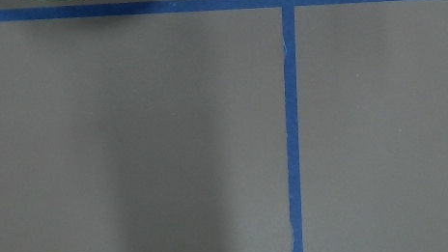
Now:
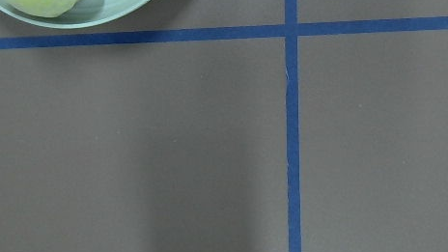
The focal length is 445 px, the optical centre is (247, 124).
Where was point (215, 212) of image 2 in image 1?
[215, 185]
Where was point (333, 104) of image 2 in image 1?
[331, 74]
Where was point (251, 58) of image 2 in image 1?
[248, 29]
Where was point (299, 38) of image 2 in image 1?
[296, 8]
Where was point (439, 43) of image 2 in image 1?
[434, 12]
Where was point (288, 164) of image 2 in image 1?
[287, 135]
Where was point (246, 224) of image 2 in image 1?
[246, 195]
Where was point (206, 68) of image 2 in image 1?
[202, 39]
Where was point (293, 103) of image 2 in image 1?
[290, 74]
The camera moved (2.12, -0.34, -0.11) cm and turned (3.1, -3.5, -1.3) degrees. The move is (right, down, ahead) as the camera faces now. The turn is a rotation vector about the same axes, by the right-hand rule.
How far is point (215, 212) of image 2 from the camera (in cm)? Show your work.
In image 1: (215, 185)
Lens distortion: small
With the camera's turn undone = (215, 185) rotated by (-3.1, 3.5, 1.3) degrees = (240, 209)
Shift in x = 240 - 215 = 25 px
Pixels from centre = 240 - 247 = -7 px
Depth = (focal length · move right - pixels from centre · move ahead) / shift = (445 · 2.12 - (-7) · (-0.11)) / 25 = (943.4 - 0.77) / 25 = 942.63 / 25 = 37.7 cm
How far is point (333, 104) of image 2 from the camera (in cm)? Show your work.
In image 1: (331, 74)
Lens distortion: small
With the camera's turn undone = (331, 74) rotated by (-3.1, 3.5, 1.3) degrees = (360, 100)
Shift in x = 360 - 333 = 27 px
Pixels from centre = 360 - 247 = 113 px
Depth = (focal length · move right - pixels from centre · move ahead) / shift = (445 · 2.12 - 113 · (-0.11)) / 27 = (943.4 - (-12.43)) / 27 = 955.83 / 27 = 35.4 cm
